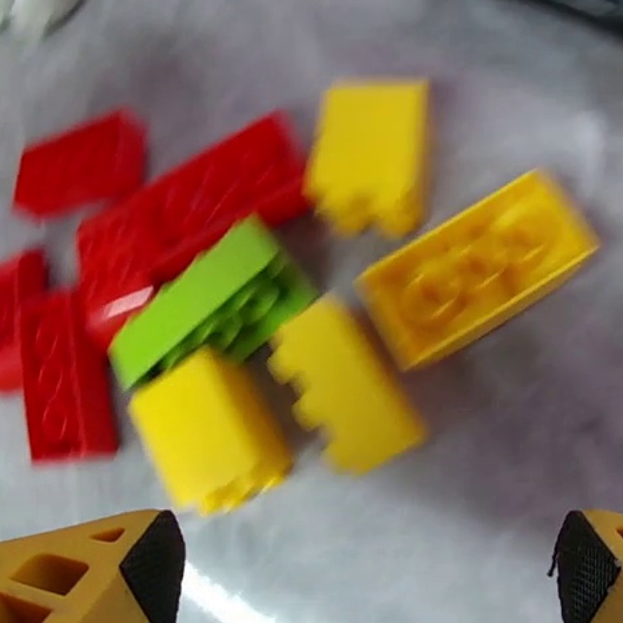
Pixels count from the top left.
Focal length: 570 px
**Question:** The gripper should back off from the green brick at 210,302; which way should it move sideways?
**Answer:** right

**Question:** Is 4.3 cm of forward travel enough to carry the fingertips beyond the point where they line up with the green brick at 210,302? True or false?
**Answer:** False

